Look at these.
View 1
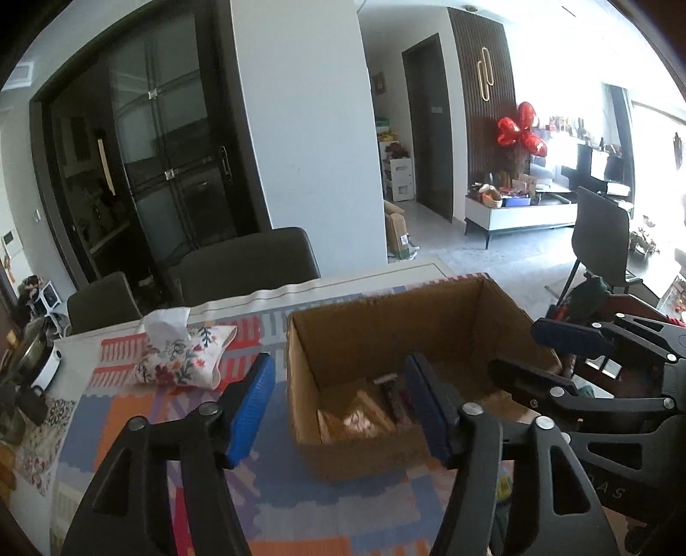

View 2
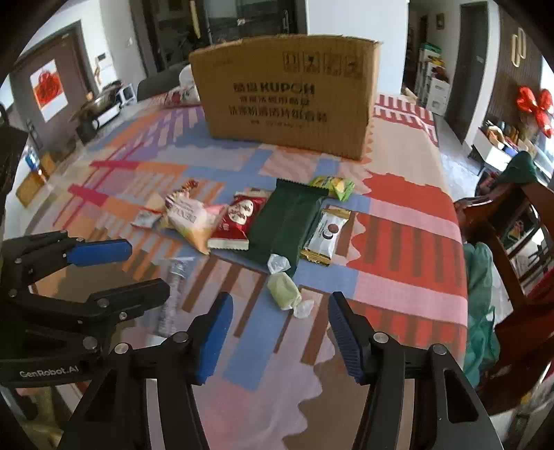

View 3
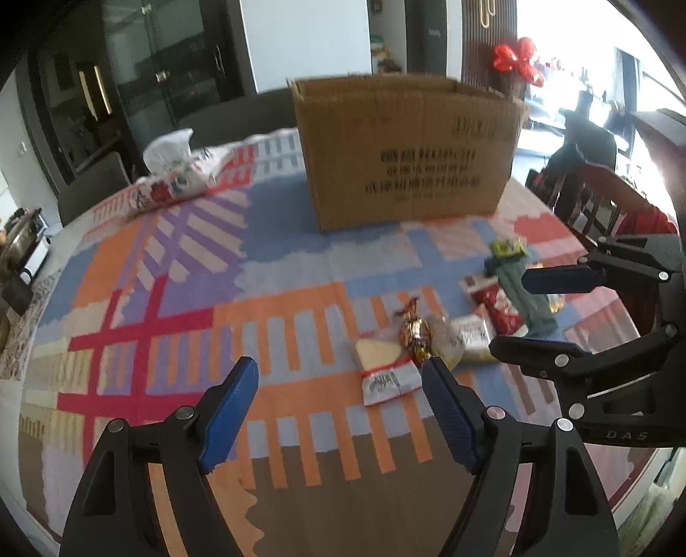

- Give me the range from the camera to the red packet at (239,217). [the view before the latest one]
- 17.2 cm.
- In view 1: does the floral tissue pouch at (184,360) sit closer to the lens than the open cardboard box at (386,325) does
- nope
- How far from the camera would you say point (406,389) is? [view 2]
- Maybe 10.0 cm.
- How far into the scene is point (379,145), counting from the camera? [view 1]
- Roughly 327.5 cm from the viewpoint.
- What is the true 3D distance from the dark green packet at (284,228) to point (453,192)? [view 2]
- Looks like 169.6 cm.
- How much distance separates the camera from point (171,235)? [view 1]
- Close to 129.0 cm.
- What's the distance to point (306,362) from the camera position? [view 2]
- 12.2 cm.
